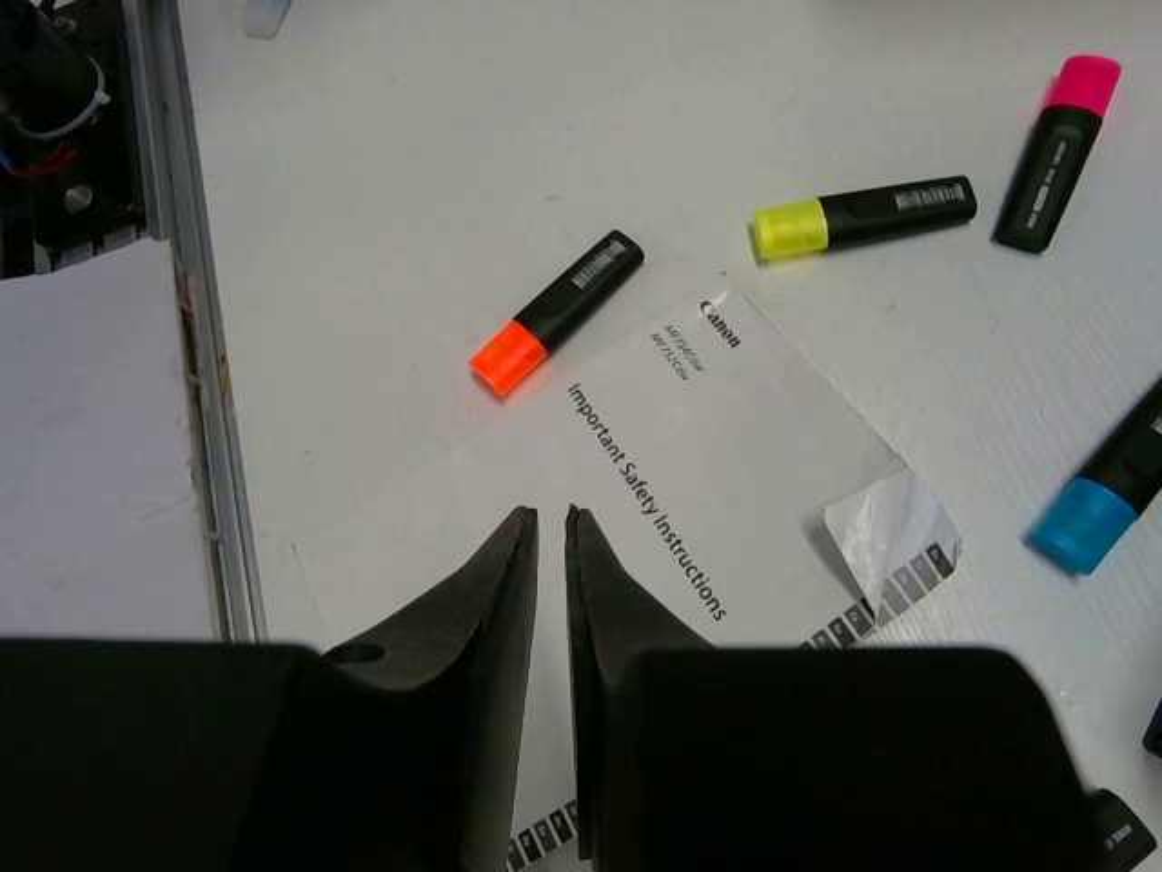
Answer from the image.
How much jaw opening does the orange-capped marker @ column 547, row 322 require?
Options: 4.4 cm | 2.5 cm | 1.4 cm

2.5 cm

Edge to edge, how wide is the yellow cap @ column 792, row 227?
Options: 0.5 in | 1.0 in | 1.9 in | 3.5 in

1.0 in

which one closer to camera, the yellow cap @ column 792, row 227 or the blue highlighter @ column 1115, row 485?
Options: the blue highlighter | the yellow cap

the blue highlighter

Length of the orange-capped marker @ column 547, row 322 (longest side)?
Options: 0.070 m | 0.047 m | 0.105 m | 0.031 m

0.105 m

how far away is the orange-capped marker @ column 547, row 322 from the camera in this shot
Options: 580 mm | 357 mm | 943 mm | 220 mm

357 mm

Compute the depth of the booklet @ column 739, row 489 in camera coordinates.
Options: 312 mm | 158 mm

312 mm

